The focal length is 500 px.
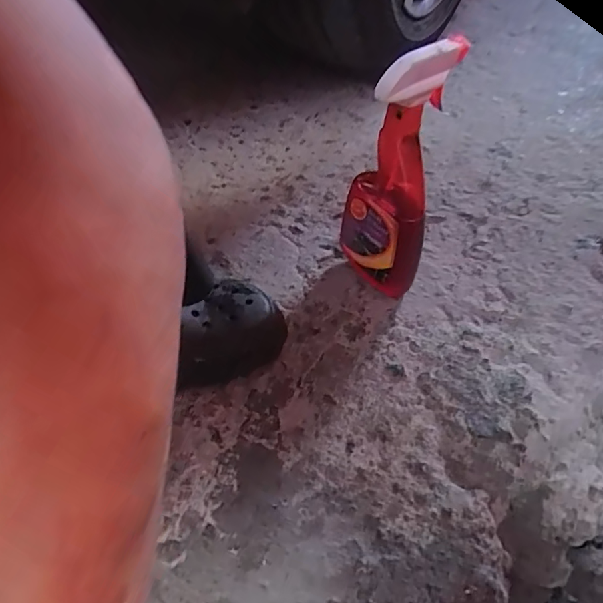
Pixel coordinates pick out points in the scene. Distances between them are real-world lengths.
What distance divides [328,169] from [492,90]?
28.7 cm

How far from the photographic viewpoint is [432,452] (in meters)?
0.448

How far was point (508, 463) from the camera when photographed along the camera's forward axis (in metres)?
0.444

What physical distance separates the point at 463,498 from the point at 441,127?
0.536 m

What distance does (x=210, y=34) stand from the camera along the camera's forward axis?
2.600 ft

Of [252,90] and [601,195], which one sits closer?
[601,195]

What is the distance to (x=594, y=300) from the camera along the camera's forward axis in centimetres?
53.7

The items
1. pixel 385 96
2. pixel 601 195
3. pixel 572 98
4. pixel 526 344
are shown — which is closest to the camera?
pixel 385 96

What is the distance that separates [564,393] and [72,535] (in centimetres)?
45.7

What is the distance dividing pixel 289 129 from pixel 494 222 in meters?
0.344

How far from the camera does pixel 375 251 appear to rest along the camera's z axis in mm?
511

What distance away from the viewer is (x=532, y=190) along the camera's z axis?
2.117 ft

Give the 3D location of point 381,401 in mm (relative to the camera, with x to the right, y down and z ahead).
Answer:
(75, 94, 473)

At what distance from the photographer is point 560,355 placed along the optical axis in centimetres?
50.2

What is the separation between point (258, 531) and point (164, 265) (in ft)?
1.039

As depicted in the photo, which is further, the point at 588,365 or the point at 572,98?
the point at 572,98

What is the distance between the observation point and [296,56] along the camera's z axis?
860mm

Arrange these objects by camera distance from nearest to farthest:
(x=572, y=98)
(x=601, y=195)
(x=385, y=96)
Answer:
1. (x=385, y=96)
2. (x=601, y=195)
3. (x=572, y=98)

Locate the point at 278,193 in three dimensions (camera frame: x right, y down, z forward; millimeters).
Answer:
(-31, -148, 690)

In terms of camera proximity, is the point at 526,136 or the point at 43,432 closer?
the point at 43,432

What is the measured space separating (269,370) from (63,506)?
36.1cm

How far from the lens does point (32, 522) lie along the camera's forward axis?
0.137 m

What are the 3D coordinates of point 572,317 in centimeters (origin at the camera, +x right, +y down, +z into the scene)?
(28.0, 1.7, 52.2)
